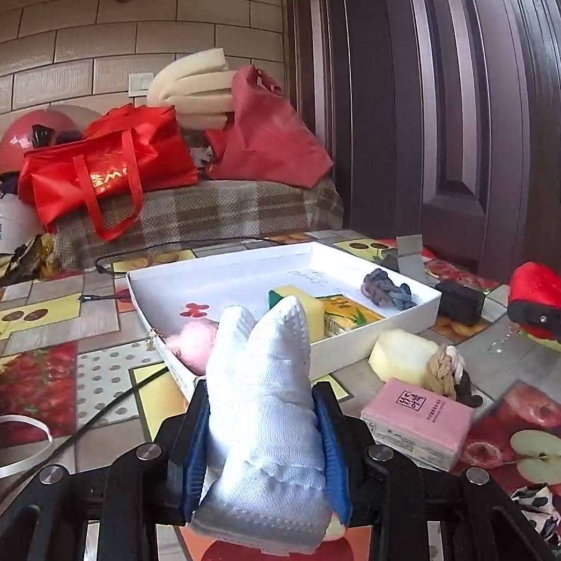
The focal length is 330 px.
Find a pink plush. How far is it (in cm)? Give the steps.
Pixel: (193, 345)
Edges: (183, 364), (197, 318)
Size in the image = √((197 − 183)² + (364 − 318)²) = 48 px
True size ≈ 3.3 cm
Distance from the camera = focal length × true size / size in the image = 330 × 3.3 / 48 = 22.7 cm
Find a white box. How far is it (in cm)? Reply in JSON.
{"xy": [220, 282], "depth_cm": 45.5}
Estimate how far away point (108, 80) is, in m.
0.756
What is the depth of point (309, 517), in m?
0.073
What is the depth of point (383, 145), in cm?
83.7
